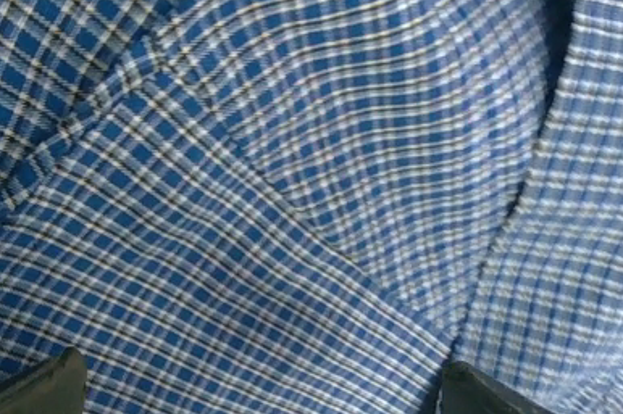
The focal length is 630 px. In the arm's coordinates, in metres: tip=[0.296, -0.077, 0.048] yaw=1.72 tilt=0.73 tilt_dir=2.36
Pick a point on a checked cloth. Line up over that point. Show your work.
Checked cloth: pixel (255, 195)
Where the gripper would land: (195, 316)
Offset right in the image: about 0.018 m
Offset up in the image: about 0.033 m
Image right, in the arm's axes = (cos(yaw), sin(yaw)) = (cos(1.72), sin(1.72)) = (-0.149, 0.989)
Image up, in the arm's axes = (-sin(yaw), cos(yaw)) = (-0.989, -0.149)
Move = offset right * image right + offset up * image up = 0.018 * (-0.149, 0.989) + 0.033 * (-0.989, -0.149) = (-0.035, 0.013) m
New position = tip + move = (0.296, -0.077) + (-0.035, 0.013) = (0.261, -0.064) m
Distance to move = sqrt((-0.035)^2 + 0.013^2) = 0.037 m
Already lined up (within 0.02 m)? 0.037 >= 0.02, so no
